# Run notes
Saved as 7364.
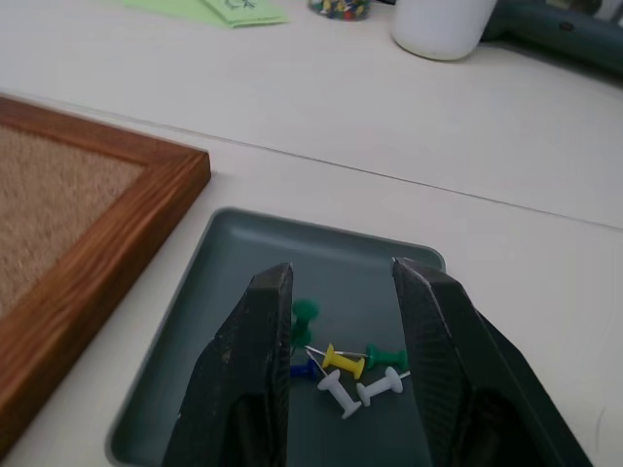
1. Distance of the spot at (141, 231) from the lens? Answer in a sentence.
It's roughly 0.14 meters from the lens.
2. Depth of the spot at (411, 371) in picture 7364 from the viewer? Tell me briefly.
Approximately 0.08 meters.
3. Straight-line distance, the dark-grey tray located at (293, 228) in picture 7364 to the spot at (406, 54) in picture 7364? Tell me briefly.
About 0.23 meters apart.
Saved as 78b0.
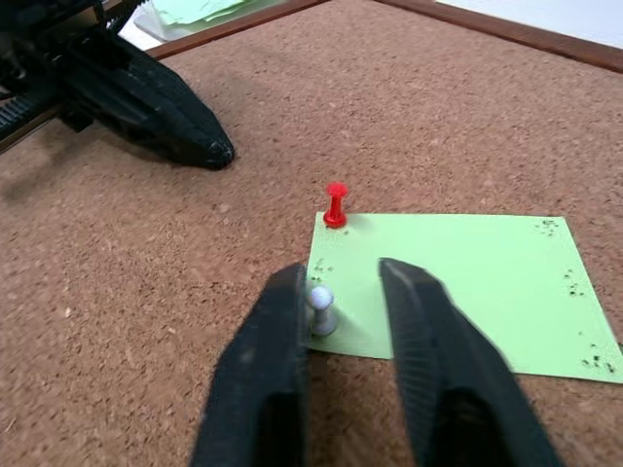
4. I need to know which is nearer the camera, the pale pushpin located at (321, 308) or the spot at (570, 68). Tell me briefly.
Going with the pale pushpin located at (321, 308).
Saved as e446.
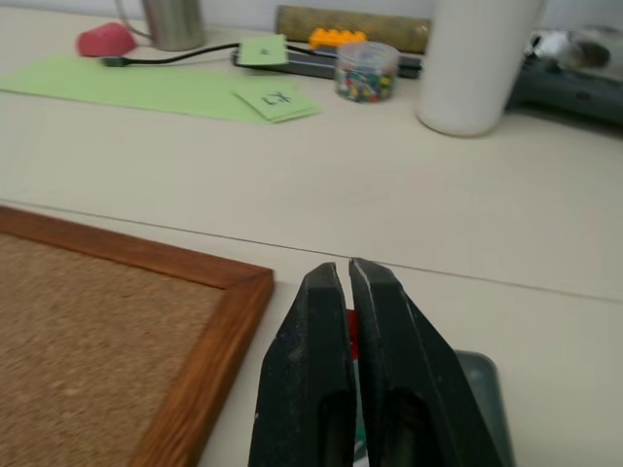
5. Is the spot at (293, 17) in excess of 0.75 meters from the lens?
No.
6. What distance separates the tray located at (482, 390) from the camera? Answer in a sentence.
I'd say 0.16 meters.
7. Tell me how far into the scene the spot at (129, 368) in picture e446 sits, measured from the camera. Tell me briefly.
0.16 meters, roughly.
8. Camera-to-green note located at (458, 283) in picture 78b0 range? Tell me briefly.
Roughly 0.10 meters.
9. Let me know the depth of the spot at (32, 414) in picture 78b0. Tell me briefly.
0.09 meters, roughly.
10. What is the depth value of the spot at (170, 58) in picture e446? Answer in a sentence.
It's roughly 0.43 meters from the lens.
